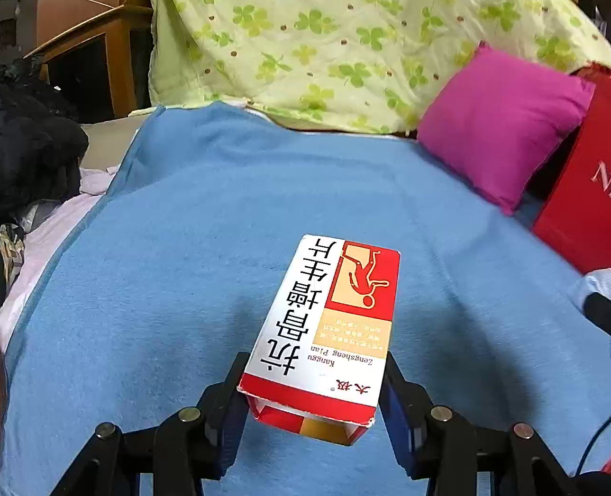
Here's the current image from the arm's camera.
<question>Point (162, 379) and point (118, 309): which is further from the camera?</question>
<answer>point (118, 309)</answer>
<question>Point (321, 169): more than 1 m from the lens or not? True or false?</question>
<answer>False.</answer>
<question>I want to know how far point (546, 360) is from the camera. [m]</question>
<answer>0.216</answer>
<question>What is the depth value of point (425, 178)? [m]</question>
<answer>0.512</answer>
